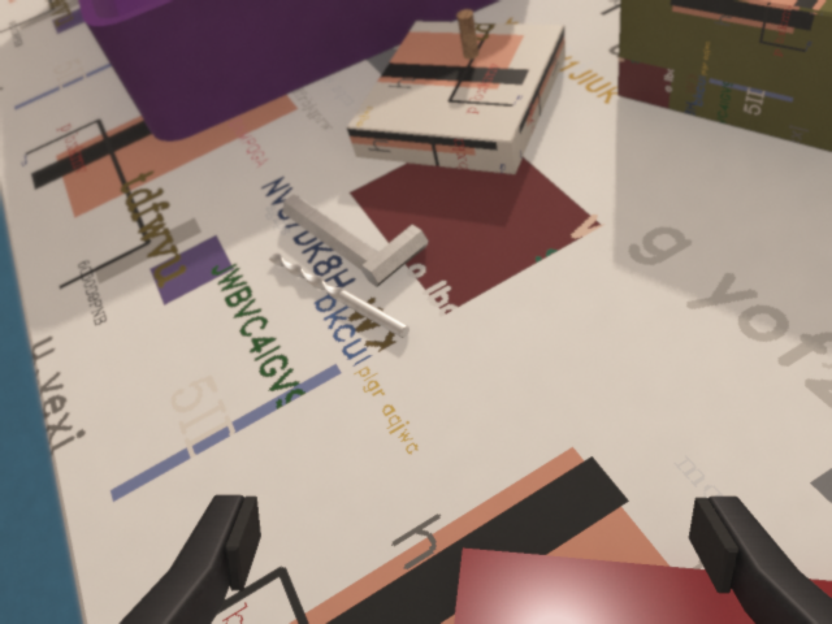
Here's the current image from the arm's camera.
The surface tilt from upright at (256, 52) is 0 degrees.
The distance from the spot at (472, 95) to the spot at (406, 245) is 6.8cm.
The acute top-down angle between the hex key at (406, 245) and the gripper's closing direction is 47 degrees.
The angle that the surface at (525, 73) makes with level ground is 0 degrees.
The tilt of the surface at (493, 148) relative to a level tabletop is 90 degrees.
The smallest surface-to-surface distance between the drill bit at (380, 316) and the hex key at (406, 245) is 0.7cm.
